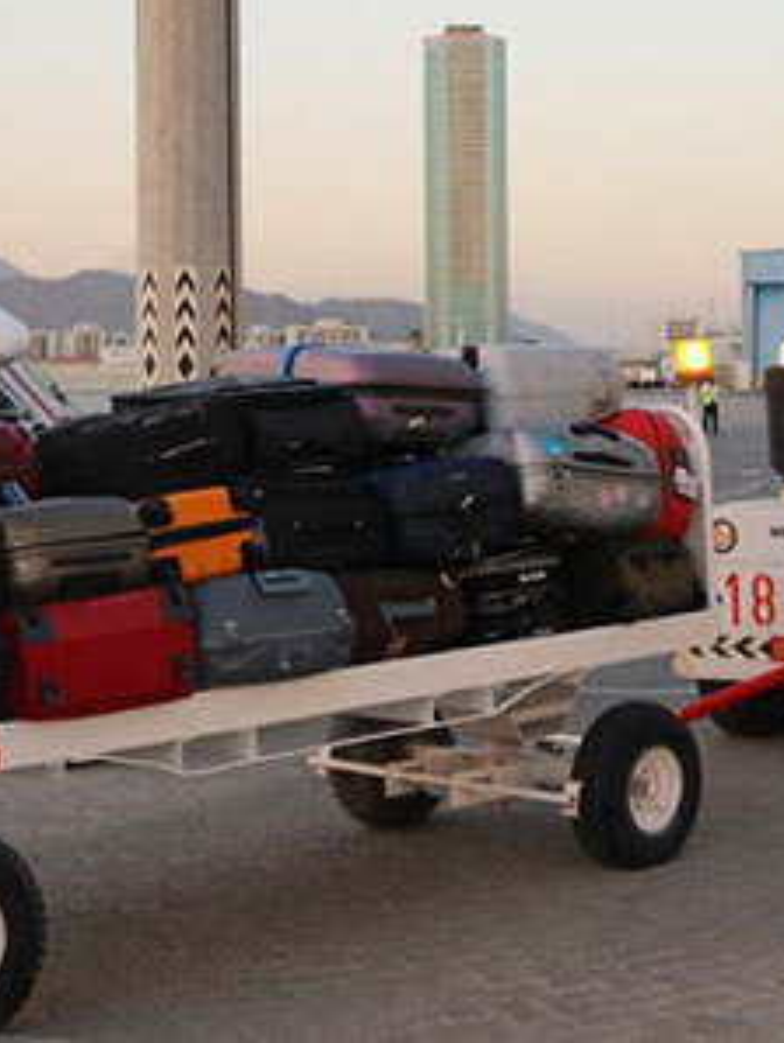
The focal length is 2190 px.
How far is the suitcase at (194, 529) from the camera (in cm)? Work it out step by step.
Endpoints: (149, 555), (259, 532)
Physical span: about 33.1 cm
Apparent span = sqrt((259 - 149)^2 + (555 - 532)^2) = 112 px
Distance from the camera = focal length * physical span / apparent span = 2190 * 33.1 / 112 = 647.2 cm
